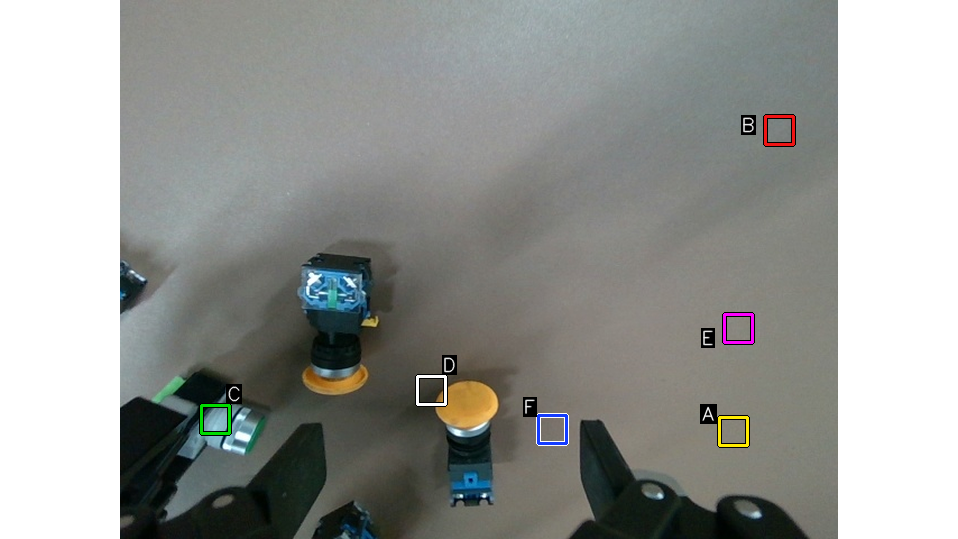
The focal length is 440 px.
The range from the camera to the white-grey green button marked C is 10.3 inches.
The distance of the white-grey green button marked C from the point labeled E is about 13.3 inches.
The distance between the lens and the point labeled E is 11.3 inches.
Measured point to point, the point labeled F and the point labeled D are 3.6 inches apart.
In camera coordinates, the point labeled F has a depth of 12.2 inches.
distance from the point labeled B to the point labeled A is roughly 8.3 inches
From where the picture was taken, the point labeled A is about 12.4 inches away.
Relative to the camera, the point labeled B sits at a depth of 9.6 inches.
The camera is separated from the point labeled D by 11.7 inches.
